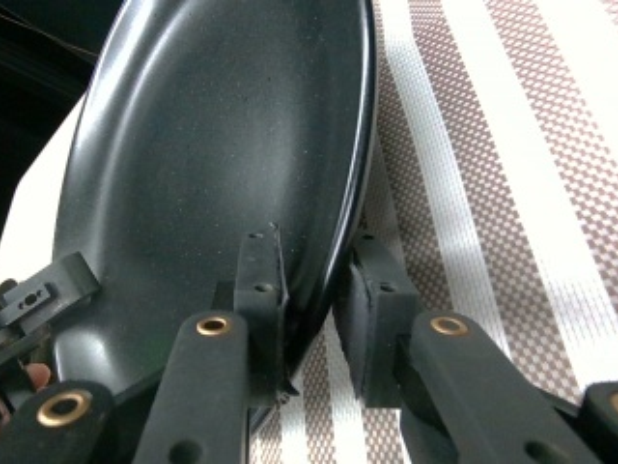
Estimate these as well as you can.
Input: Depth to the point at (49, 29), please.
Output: ~1497 millimetres
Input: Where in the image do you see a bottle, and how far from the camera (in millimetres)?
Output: I'd need a view that shows the bottle, and this one doesn't.
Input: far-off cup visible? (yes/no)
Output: no
